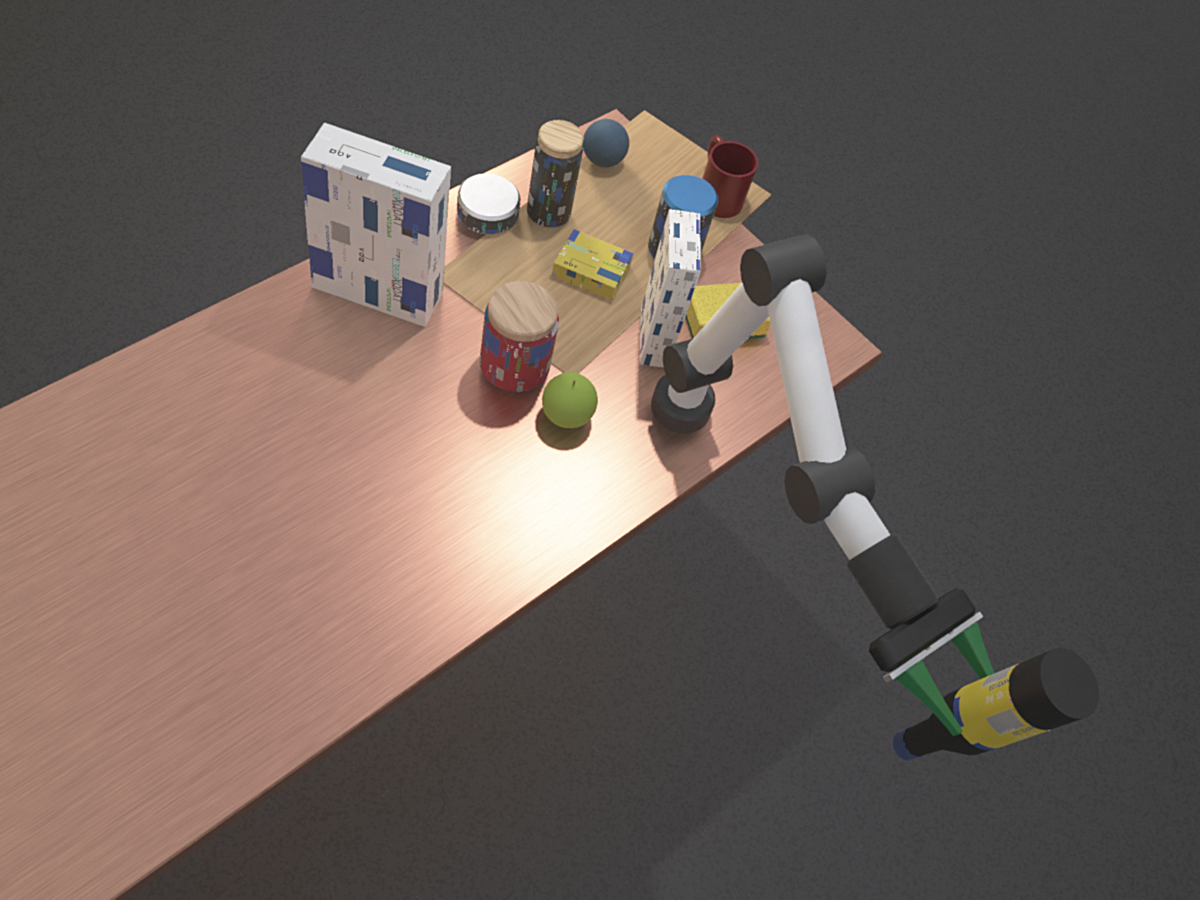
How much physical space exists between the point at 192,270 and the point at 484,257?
0.960 m

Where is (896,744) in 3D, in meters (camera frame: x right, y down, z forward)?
(0.292, 0.290, 1.154)

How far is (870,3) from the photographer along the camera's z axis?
3.066 metres

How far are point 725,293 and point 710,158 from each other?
206 mm

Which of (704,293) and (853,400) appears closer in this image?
(704,293)

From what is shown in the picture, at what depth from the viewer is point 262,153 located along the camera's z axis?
2.460 m

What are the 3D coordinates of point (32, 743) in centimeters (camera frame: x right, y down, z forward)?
(-55.2, 28.6, 114.2)

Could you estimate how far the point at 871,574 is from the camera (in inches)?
42.53

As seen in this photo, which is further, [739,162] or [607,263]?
[739,162]

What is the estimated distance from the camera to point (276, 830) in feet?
5.723

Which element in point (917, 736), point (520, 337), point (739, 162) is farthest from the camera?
point (739, 162)

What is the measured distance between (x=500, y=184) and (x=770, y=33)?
5.297 feet

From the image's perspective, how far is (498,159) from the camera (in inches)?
100.64

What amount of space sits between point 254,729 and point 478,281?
2.105ft

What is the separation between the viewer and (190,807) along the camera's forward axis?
1.133m

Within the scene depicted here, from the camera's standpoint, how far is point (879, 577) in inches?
42.39

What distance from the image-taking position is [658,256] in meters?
1.440
